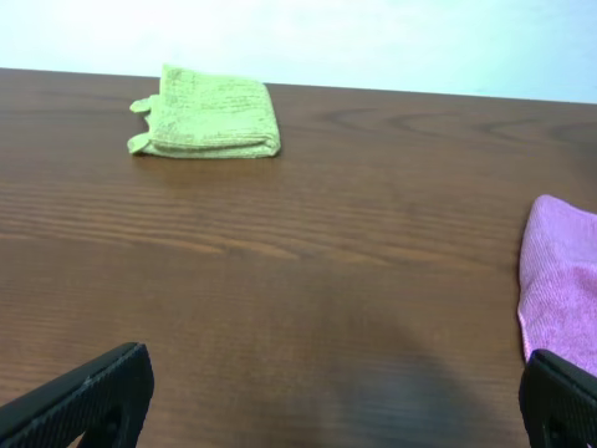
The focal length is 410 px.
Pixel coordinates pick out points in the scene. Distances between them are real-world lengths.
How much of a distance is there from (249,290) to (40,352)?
5.34 inches

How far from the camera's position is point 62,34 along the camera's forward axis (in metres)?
0.606

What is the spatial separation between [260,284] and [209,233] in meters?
0.075

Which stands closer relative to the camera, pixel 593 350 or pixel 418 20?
pixel 593 350

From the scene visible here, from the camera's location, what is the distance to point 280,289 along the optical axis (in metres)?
0.303

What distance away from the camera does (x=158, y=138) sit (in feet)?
1.344

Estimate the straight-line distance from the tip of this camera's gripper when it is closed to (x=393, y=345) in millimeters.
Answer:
184

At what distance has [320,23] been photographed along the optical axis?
561 mm

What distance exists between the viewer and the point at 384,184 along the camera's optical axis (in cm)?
40.2

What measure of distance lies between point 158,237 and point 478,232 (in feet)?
0.906

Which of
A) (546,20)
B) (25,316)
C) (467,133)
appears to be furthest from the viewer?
(546,20)

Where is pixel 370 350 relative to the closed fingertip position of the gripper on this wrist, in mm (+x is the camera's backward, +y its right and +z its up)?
(-167, 40, -49)

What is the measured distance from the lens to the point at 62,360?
264mm

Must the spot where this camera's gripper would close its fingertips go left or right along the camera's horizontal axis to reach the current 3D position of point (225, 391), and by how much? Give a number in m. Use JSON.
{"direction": "left", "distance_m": 0.050}

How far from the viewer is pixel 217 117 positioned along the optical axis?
442mm

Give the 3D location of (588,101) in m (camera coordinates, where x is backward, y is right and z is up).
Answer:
(-0.581, 0.447, 0.189)

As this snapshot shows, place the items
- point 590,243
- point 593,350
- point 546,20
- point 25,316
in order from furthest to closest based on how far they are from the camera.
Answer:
point 546,20, point 590,243, point 25,316, point 593,350

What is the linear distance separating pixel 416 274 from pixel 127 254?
22.9 cm

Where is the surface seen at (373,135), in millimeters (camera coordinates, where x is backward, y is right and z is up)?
(-481, 91, 107)

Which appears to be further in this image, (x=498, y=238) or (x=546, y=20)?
(x=546, y=20)

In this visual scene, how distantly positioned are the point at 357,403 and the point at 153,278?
0.579ft

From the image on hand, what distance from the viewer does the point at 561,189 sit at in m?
0.393

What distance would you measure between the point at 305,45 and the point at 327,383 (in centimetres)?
48.9

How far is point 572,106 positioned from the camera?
1.790ft

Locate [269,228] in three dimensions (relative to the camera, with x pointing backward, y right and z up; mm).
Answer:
(-354, -25, -4)

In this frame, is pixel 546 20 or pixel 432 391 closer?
pixel 432 391

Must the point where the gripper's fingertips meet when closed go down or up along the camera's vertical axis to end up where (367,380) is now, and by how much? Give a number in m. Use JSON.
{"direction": "down", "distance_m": 0.063}
